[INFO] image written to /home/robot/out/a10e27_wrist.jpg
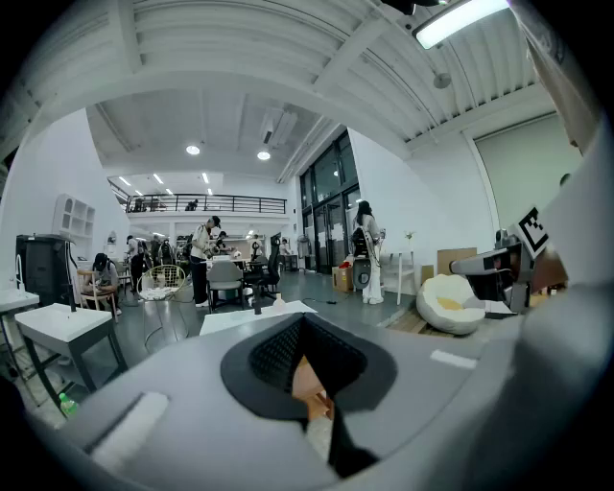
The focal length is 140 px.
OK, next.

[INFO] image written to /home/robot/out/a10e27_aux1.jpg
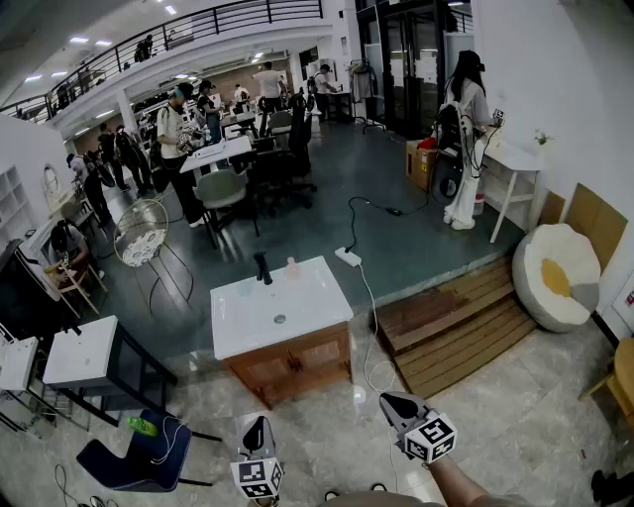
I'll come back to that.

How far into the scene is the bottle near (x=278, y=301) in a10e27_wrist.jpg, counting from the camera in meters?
0.83 m

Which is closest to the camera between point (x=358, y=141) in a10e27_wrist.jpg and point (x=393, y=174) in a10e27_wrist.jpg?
Point (x=393, y=174) in a10e27_wrist.jpg

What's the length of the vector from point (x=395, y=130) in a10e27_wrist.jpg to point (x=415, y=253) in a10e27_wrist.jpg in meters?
2.09 m

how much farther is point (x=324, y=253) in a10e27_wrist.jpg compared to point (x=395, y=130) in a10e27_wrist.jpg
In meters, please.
3.30 m

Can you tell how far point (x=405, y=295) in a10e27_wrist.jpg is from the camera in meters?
2.05 m

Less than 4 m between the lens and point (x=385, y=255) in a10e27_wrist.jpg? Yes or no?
Yes

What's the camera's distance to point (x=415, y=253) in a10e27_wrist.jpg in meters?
2.12 m

